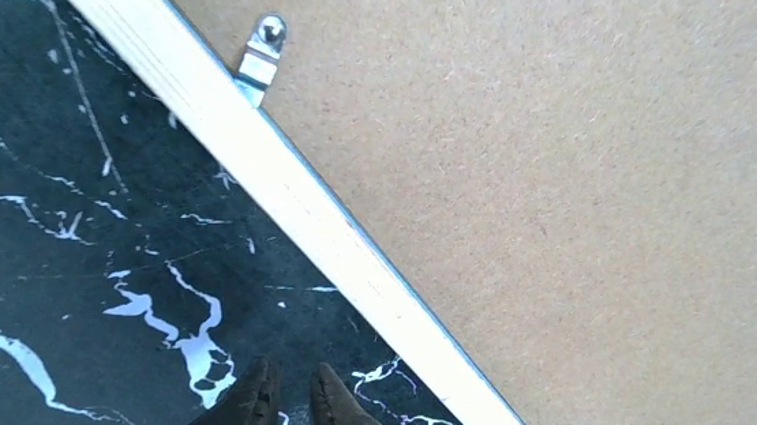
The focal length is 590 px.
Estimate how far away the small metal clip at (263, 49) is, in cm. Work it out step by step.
True size ≈ 1.9 cm
Endpoints: (246, 96), (277, 16)
Apparent size = √((277 − 246)² + (96 − 16)²) = 86 px
Distance = focal length × true size ÷ apparent size = 590 × 1.9 ÷ 86 = 13.0 cm
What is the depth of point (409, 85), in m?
0.144
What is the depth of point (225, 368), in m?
0.187
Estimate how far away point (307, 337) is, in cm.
18.7
